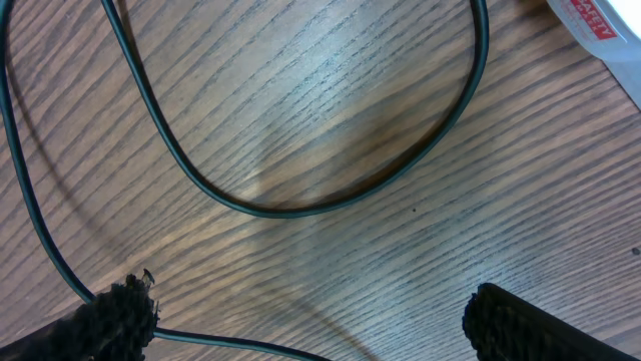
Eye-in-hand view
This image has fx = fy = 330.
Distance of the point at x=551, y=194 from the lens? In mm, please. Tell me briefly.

Depth: 150 mm.

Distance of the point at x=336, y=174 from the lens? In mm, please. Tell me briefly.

Depth: 163 mm.

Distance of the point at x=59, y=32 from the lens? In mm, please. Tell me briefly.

Depth: 165 mm.

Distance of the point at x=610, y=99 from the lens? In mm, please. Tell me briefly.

Depth: 137 mm.

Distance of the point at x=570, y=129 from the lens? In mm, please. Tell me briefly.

Depth: 142 mm.

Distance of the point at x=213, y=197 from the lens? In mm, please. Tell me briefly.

Depth: 174 mm.

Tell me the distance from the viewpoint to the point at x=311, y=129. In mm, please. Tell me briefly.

Roughly 159 mm.

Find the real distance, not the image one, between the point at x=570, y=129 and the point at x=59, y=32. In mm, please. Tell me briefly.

The distance is about 251 mm.

